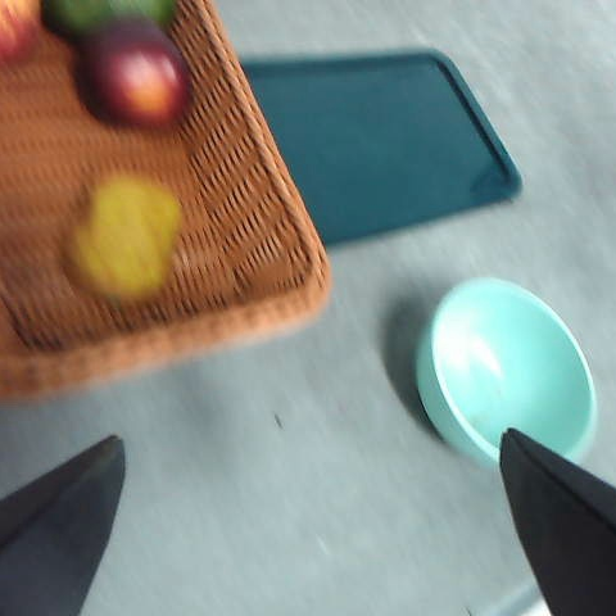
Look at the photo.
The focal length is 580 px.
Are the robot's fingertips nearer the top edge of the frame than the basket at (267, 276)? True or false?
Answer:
False.
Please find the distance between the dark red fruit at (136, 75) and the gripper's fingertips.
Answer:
0.287 metres.
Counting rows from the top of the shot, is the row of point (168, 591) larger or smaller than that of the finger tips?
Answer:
Larger.
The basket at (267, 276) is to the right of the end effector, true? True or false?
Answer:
False.
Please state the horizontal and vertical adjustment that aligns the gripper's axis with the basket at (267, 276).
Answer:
0.030 metres to the left, 0.033 metres down.
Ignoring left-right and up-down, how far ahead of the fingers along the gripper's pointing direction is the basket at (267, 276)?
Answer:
0.228 metres.
